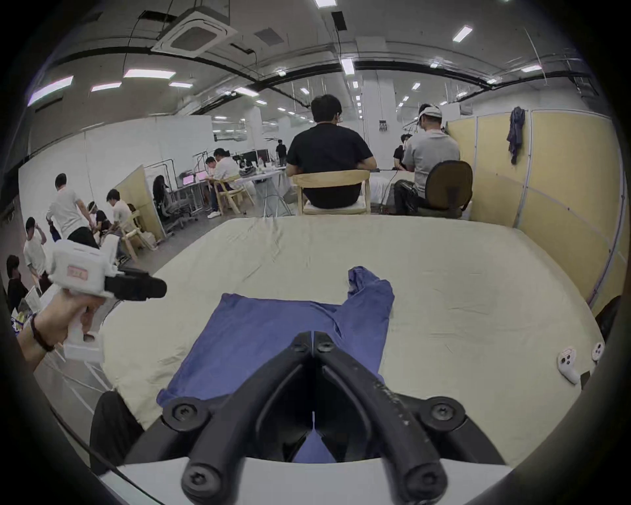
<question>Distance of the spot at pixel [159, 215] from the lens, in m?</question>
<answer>around 2.688 m</answer>
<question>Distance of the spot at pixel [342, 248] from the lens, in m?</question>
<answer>around 0.705 m</answer>
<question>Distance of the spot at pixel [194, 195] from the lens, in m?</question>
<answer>around 3.820 m</answer>
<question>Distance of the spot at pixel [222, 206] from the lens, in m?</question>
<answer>around 3.192 m</answer>
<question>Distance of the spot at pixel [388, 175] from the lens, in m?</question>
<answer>around 2.118 m</answer>
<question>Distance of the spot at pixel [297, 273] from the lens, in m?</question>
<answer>around 0.600 m</answer>
